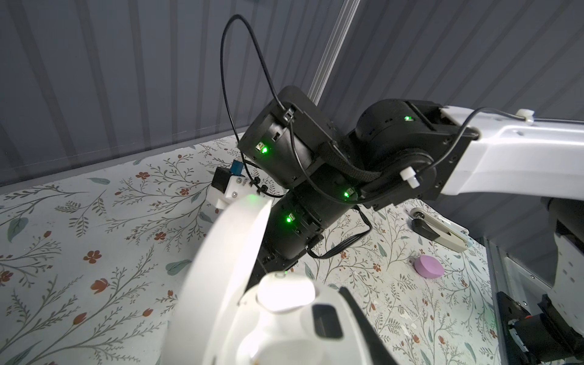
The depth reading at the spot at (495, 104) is 534 millimetres.
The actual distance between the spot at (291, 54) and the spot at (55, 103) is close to 517 millimetres.
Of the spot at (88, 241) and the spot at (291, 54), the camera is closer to the spot at (88, 241).
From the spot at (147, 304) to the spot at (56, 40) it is 328 millimetres.
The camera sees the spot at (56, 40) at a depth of 256 millimetres.
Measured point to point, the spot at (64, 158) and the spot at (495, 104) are 941 millimetres apart.
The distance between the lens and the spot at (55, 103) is 289 millimetres.
